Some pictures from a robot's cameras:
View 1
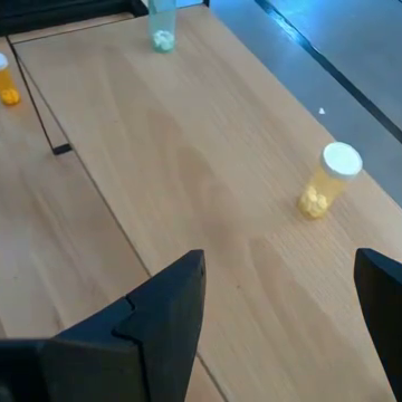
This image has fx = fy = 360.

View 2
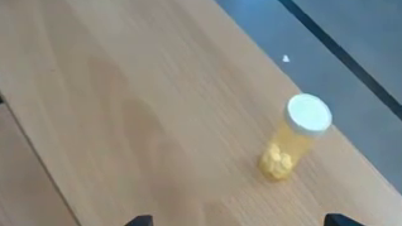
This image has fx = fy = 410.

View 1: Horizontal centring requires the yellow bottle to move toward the left.
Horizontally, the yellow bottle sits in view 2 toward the right.
